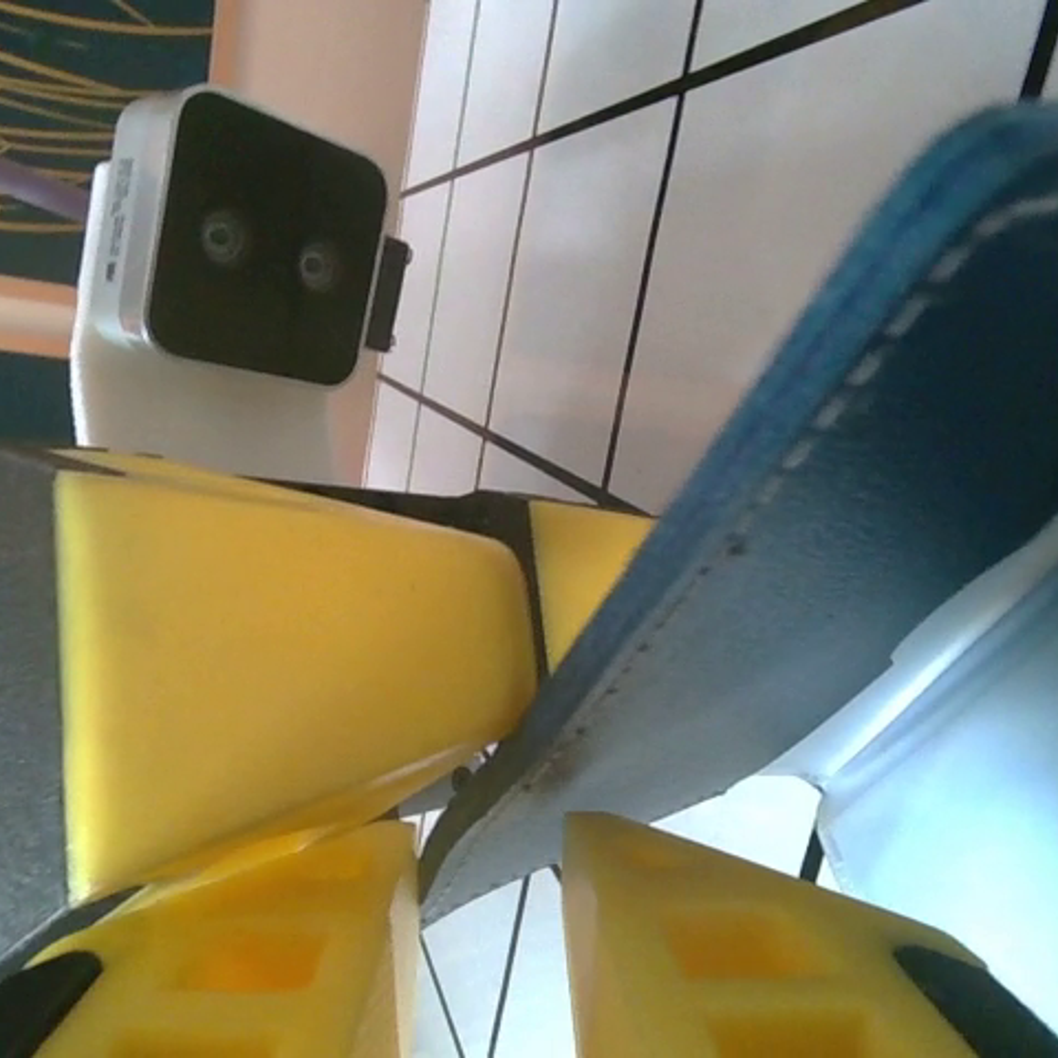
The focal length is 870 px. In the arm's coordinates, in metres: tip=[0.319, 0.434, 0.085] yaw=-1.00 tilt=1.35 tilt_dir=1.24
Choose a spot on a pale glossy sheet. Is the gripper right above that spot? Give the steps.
Pale glossy sheet: at (1003, 752)
Spot straight below the gripper: (492, 859)
Error right in the image ≈ 0.007 m
Error up in the image ≈ 0.013 m
Image right, in the arm's axes = (cos(yaw), sin(yaw)) = (cos(-1.00), sin(-1.00)) = (0.540, -0.841)
Image up, in the arm's axes = (-sin(yaw), cos(yaw)) = (0.841, 0.540)
Move = error right × image right + error up × image up = 0.007 × (0.540, -0.841) + 0.013 × (0.841, 0.540) = (0.015, 0.001) m
Target = tip + move = (0.319, 0.434) + (0.015, 0.001) = (0.334, 0.435) m
Length of the move = √(0.015² + 0.001²) = 0.015 m
Lined up (within 0.02 m)? 0.015 < 0.02, so yes
